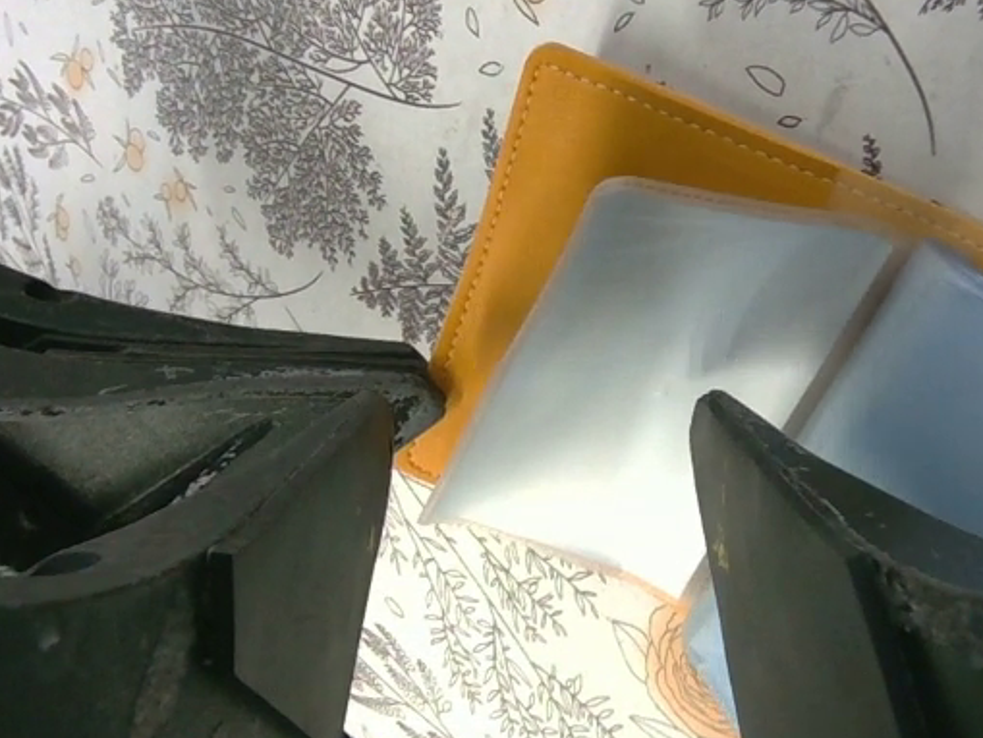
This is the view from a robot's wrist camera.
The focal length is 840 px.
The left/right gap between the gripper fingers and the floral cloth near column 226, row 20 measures 10cm to the left.
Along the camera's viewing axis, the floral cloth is 25cm out.
